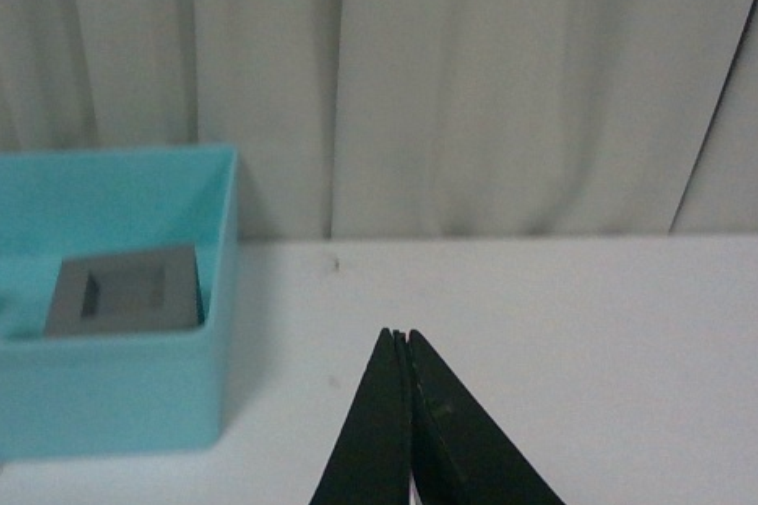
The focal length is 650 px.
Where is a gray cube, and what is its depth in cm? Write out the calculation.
Location: (138, 291)
Opposite edges: (52, 300), (196, 286)
Span in pixels = sqrt((196 - 52)^2 + (300 - 286)^2) = 145 px
Actual span: about 8.9 cm
Depth = focal length * actual span / span in pixels = 650 * 8.9 / 145 = 39.9 cm
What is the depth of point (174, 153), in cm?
53.9
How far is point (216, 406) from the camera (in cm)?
39.1
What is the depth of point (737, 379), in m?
0.454
